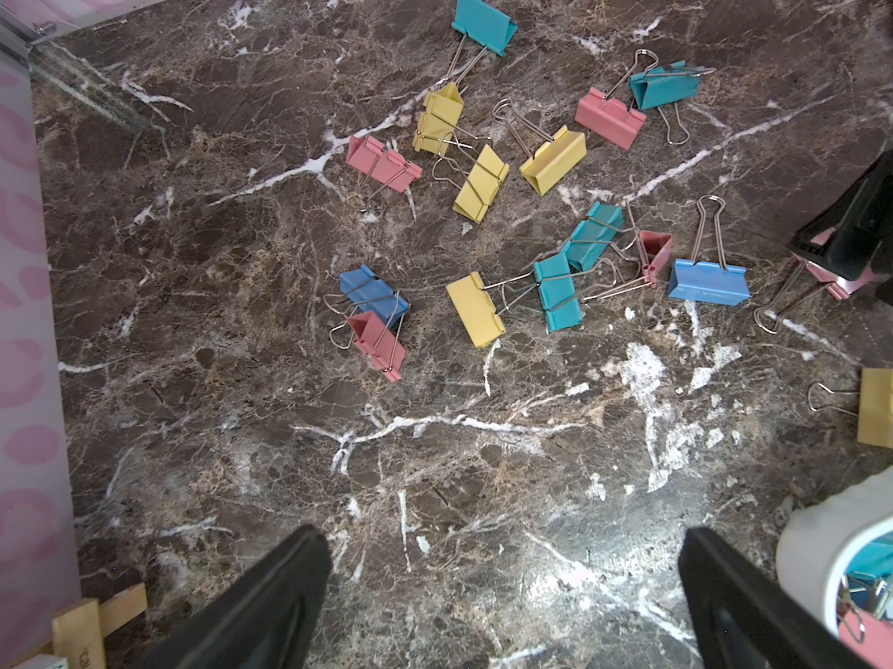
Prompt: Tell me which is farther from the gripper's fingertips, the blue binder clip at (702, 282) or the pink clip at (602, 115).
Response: The pink clip

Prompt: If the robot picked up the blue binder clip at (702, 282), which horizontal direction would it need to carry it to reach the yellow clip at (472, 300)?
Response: Left

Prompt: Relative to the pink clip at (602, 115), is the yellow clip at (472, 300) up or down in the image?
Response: Down

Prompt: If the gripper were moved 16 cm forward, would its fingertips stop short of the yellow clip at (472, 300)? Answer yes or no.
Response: Yes

